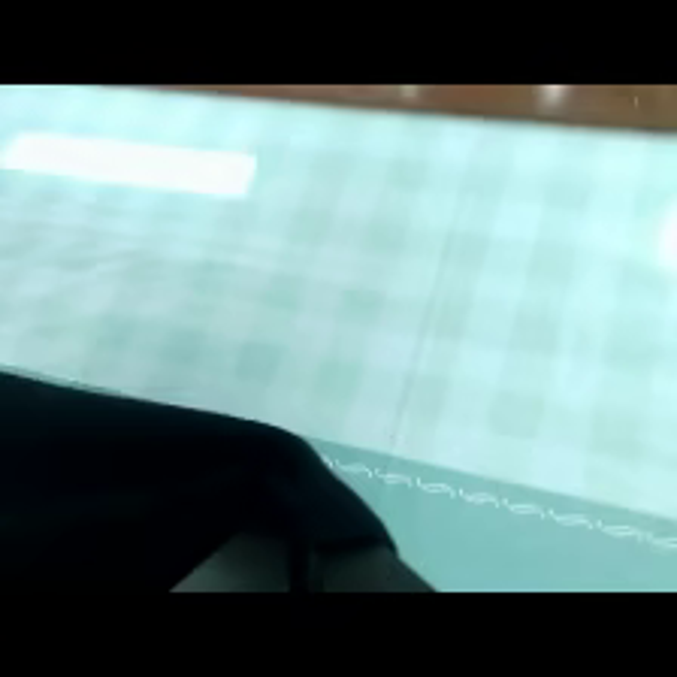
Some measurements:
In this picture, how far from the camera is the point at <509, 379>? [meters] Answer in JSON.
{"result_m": 0.601}
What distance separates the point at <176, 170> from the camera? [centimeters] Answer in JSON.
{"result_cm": 77.1}
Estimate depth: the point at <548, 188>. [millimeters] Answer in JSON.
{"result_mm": 666}
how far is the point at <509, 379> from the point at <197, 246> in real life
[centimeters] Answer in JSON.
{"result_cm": 34.3}
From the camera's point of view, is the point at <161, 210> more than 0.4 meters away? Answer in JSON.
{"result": true}
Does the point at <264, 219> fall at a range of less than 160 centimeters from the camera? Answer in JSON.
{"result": true}
